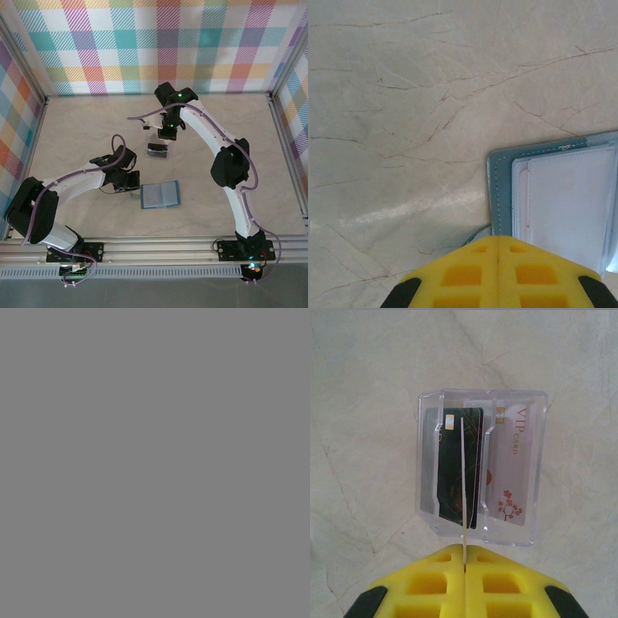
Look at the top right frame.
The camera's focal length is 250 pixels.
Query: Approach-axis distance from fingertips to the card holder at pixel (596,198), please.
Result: 5.2 centimetres.
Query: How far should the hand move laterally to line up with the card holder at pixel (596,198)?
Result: Right by 5.8 centimetres.
